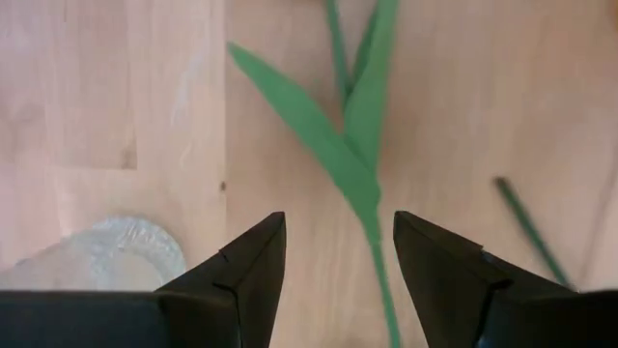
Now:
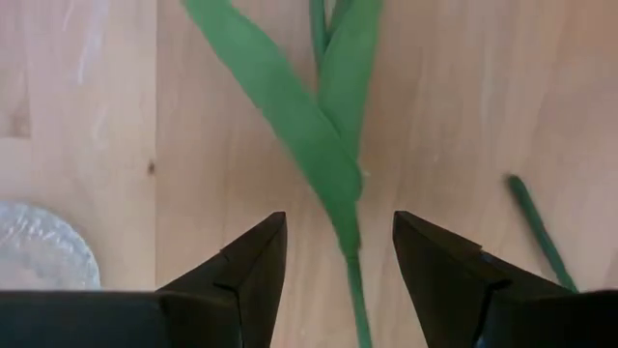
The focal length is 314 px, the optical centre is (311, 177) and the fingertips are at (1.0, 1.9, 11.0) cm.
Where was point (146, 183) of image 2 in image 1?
[219, 197]
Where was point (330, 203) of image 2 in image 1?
[357, 207]
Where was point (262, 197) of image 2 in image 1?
[306, 205]
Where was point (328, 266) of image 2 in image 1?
[358, 253]
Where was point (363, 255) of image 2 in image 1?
[384, 245]
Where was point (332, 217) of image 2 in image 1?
[360, 216]
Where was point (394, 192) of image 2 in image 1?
[407, 195]
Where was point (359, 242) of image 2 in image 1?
[381, 234]
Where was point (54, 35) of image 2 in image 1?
[154, 93]
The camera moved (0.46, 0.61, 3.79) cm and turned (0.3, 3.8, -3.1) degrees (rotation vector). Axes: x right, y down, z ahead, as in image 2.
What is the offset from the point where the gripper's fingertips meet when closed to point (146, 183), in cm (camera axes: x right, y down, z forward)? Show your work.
Match in image 1: (219, 197)
Lens distortion: small
With the camera's turn undone = (219, 197) rotated by (-0.3, -3.8, 3.1) degrees = (195, 193)
Shift in x = 195 - 146 = 49 px
Pixels from centre = 195 - 311 = -116 px
Depth = (focal length * move right - pixels from centre * move ahead) / shift = (314 * 0.46 - (-116) * 3.79) / 49 = (144.44 - (-439.64)) / 49 = 584.08 / 49 = 11.9 cm
Right of the camera = (x - centre x) * depth / focal length = (146 - 311) * 11.9 / 314 = -6.3 cm
Down from the camera = (y - centre y) * depth / focal length = (183 - 177) * 11.9 / 314 = 0.2 cm
Offset = (right, down, depth) - fingertips = (-6.3, 0.2, 11.9) - (1.0, 1.9, 11.0) = (-7.3, -1.7, 0.9) cm
Between the fingers? no
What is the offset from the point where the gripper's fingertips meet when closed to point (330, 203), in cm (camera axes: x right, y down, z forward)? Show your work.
Match in image 1: (357, 207)
Lens distortion: small
With the camera's turn undone = (357, 207) rotated by (-0.3, -3.8, 3.1) degrees = (334, 210)
Shift in y = 210 - 203 = 7 px, too small to triangulate
Depth by eye ~ 11.9 cm
Right of the camera = (x - centre x) * depth / focal length = (330 - 311) * 11.9 / 314 = 0.7 cm
Down from the camera = (y - centre y) * depth / focal length = (203 - 177) * 11.9 / 314 = 1.0 cm
Offset = (right, down, depth) - fingertips = (0.7, 1.0, 11.9) - (1.0, 1.9, 11.0) = (-0.3, -0.9, 0.9) cm
Between the fingers? maybe
